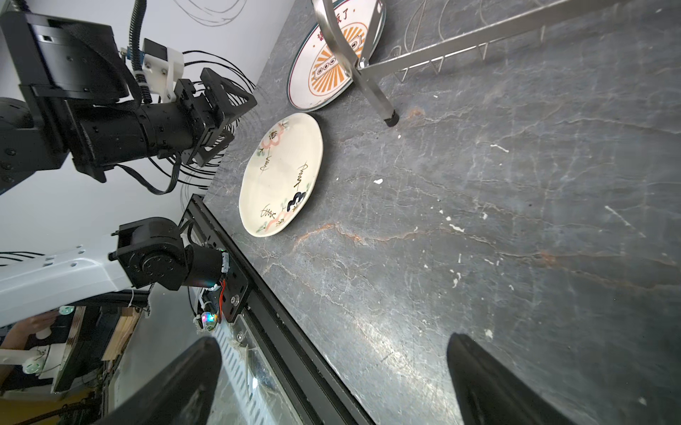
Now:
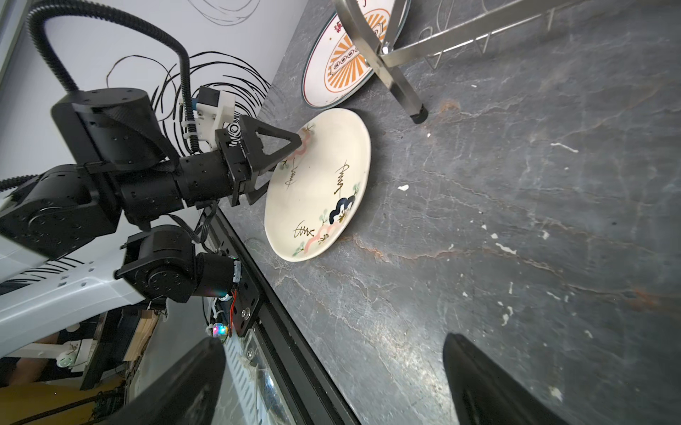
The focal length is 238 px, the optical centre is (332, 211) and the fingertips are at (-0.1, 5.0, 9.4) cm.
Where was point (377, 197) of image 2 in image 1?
[356, 190]
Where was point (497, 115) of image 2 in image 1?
[452, 122]
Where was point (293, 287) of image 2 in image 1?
[280, 273]
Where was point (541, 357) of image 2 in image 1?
[479, 308]
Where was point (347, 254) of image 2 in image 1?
[330, 240]
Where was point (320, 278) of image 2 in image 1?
[306, 263]
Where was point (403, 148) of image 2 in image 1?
[378, 147]
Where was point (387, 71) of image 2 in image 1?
[364, 80]
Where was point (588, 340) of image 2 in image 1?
[511, 292]
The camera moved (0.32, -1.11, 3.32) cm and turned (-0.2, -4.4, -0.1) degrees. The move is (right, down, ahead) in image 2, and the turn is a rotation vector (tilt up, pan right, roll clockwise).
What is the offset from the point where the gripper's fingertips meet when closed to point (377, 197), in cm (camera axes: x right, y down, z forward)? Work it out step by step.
Match in image 1: (356, 190)
Lens distortion: small
Without the rotation = (356, 190) rotated by (0.2, 4.4, 0.1) degrees = (375, 189)
Disparity in y = 189 - 197 = -8 px, too small to triangulate
Depth by eye ~ 25.5 cm
Right of the camera = (x - centre x) * depth / focal length = (377 - 332) * 25.5 / 238 = 4.8 cm
Down from the camera = (y - centre y) * depth / focal length = (197 - 211) * 25.5 / 238 = -1.5 cm
From the fingertips = (right, down, depth) - fingertips = (4.8, -1.5, 25.5) - (-0.1, 5.0, 9.4) = (4.9, -6.5, 16.1) cm
Between the fingers? no
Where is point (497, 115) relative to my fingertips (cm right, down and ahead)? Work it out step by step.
Match in image 1: (452, 122)
Lens distortion: small
Without the rotation = (452, 122) rotated by (0.2, 4.4, 0.1) degrees = (476, 117)
Disparity in x = 476 - 497 = -21 px
Pixels from centre = 476 - 332 = 144 px
Depth = (focal length * move right - pixels from centre * move ahead) / disparity = (238 * 0.32 - 144 * 3.32) / (-21) = (76.16 - 478.08) / (-21) = -401.92 / (-21) = 19.1 cm
Right of the camera ~ 13.2 cm
Down from the camera ~ -7.2 cm
From the fingertips = (right, down, depth) - fingertips = (13.2, -7.2, 19.1) - (-0.1, 5.0, 9.4) = (13.3, -12.2, 9.7) cm
Between the fingers? no
